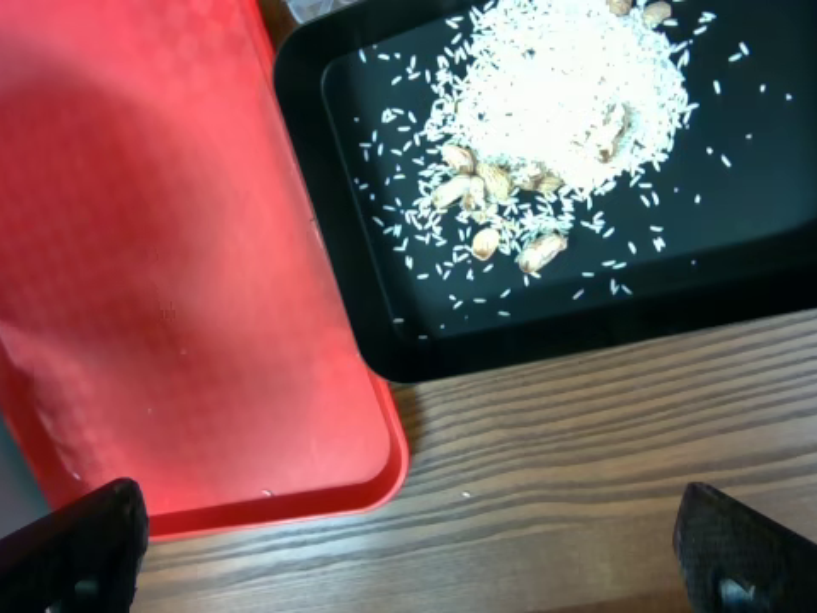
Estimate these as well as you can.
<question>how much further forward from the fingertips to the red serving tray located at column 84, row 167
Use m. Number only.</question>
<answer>0.279</answer>
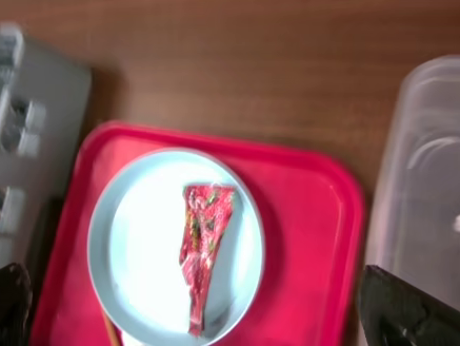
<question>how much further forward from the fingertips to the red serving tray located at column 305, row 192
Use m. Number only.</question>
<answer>0.190</answer>
